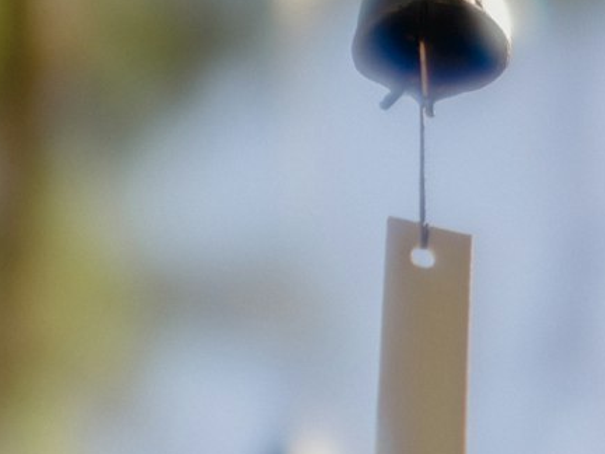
Operator: How far does the metal bell @ (432, 25) sit from the hanging string @ (423, 114)?
Robot: roughly 1.7 inches
Operator: How far off is the metal bell @ (432, 25) from whoever took this picture?
Robot: roughly 46.6 inches
Operator: Find the distance between the hanging string @ (423, 114) and the camera.
Robot: roughly 47.7 inches
